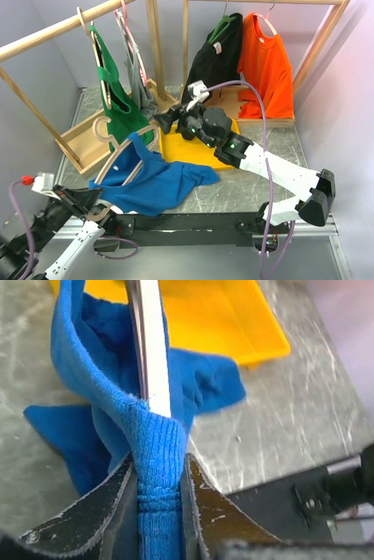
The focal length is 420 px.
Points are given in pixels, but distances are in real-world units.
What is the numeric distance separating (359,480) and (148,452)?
60.1 centimetres

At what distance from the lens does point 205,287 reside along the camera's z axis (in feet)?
2.41

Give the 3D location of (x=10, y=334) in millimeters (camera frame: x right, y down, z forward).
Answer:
(-204, -99, 472)

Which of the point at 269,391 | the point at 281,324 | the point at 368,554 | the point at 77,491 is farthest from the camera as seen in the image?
the point at 281,324

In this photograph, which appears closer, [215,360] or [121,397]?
[121,397]

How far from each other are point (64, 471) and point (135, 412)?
13.85 inches

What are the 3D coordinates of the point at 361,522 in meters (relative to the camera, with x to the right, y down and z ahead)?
(0.306, 0.179, 0.732)

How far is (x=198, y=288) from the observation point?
71.8 cm

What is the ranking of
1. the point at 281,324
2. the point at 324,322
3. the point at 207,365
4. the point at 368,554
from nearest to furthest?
the point at 368,554, the point at 207,365, the point at 281,324, the point at 324,322

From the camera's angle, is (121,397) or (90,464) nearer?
(121,397)

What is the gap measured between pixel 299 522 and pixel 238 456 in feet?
0.46

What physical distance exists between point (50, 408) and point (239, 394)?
311 millimetres

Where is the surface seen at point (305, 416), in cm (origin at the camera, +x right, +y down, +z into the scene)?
(21.7, -0.7, 76.5)

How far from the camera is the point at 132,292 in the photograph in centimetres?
16.5

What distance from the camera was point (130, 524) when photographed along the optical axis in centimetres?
9.8

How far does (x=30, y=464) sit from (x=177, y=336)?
12.26 inches

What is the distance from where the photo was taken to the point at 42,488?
428 millimetres

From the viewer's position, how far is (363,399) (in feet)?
3.09

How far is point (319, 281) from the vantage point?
1.00 meters

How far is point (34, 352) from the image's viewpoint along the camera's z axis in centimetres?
48.2

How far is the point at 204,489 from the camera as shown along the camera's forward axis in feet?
0.34

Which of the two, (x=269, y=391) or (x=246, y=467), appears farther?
(x=269, y=391)

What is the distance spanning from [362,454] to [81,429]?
0.43 m
